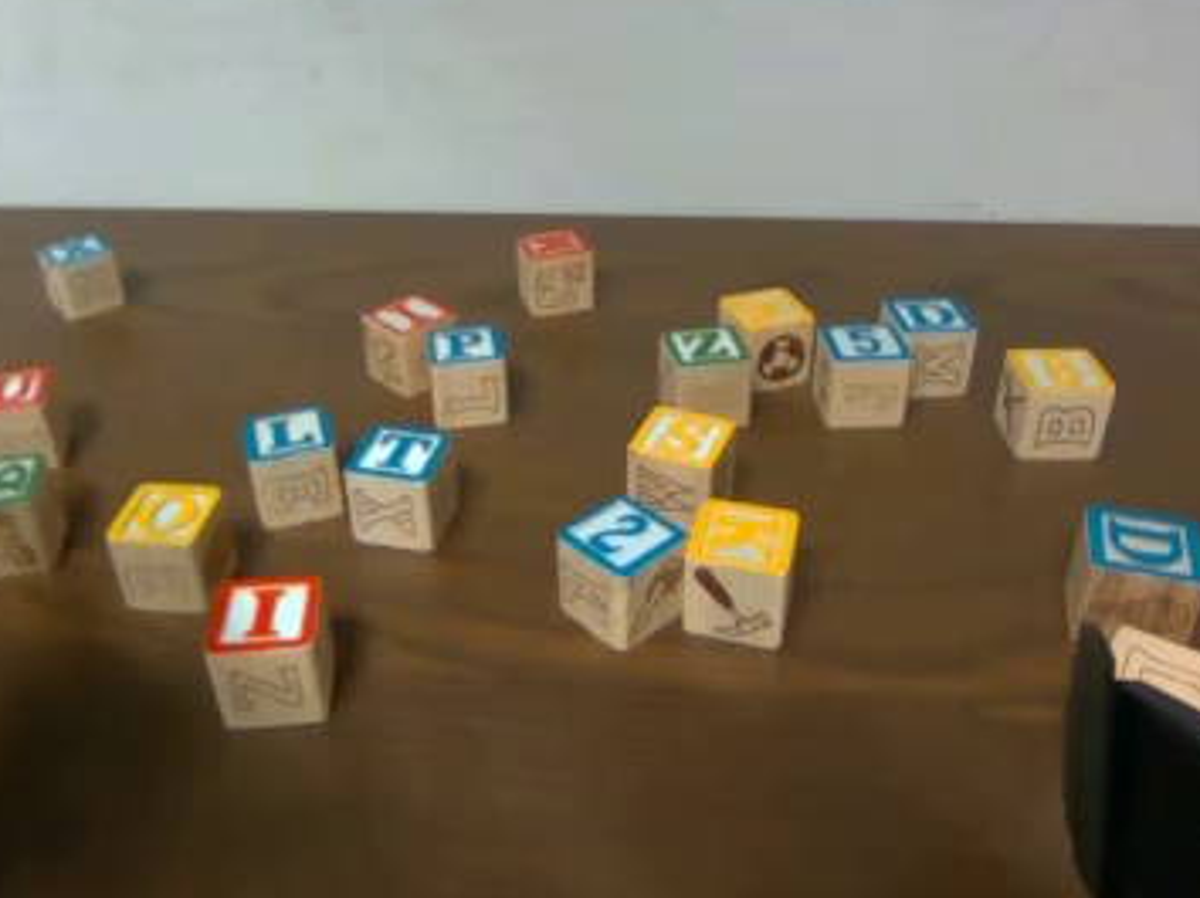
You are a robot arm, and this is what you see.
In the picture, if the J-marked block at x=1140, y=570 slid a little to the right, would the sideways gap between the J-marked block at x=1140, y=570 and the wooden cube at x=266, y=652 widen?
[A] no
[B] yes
[B] yes
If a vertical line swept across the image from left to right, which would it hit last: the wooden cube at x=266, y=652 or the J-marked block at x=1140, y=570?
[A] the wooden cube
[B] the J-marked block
[B] the J-marked block
